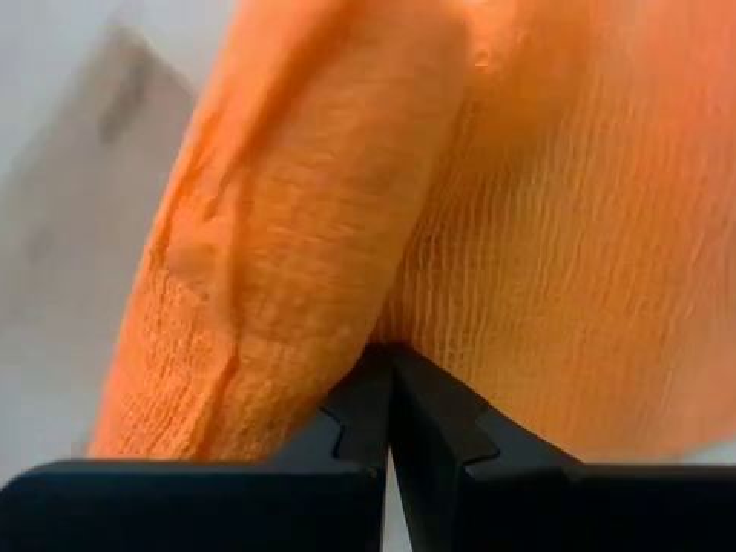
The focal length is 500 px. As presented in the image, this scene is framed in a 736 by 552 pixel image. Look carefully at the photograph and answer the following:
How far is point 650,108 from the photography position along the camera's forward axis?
100mm

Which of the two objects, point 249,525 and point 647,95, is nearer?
point 249,525

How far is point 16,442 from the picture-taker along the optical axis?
0.105 metres

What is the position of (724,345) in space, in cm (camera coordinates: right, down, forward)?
(7.9, 1.5, 11.3)

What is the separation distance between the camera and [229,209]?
8.5 centimetres

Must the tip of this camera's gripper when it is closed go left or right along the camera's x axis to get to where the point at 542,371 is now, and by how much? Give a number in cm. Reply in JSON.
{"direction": "right", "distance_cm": 3.3}

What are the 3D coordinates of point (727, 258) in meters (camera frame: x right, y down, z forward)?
(0.076, -0.004, 0.107)

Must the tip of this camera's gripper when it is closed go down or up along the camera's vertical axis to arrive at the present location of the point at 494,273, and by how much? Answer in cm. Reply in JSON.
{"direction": "up", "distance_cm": 2.0}

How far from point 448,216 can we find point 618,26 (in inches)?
1.87

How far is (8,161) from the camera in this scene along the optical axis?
0.092 m

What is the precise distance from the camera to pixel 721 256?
0.352 feet

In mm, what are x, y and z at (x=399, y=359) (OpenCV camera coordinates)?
(6, 16, 94)

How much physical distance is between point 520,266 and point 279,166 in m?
0.053

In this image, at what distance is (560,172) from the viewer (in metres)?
0.101

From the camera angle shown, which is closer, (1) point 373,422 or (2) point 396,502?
(1) point 373,422

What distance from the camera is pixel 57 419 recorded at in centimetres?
10.5

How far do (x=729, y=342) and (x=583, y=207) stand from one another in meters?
0.047

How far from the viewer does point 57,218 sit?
0.311ft

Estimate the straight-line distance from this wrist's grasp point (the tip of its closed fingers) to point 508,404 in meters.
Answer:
0.027

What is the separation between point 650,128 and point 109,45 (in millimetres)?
105

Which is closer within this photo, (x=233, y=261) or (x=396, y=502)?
(x=233, y=261)

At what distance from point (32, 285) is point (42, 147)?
1.10 inches

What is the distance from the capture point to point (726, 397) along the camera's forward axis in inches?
4.57

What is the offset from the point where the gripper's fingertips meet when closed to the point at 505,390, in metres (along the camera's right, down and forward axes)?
(0.025, 0.005, 0.001)

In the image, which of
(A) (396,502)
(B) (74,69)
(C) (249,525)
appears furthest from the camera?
(A) (396,502)

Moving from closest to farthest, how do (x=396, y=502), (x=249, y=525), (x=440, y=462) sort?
(x=249, y=525)
(x=440, y=462)
(x=396, y=502)

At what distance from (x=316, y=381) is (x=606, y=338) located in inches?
2.54
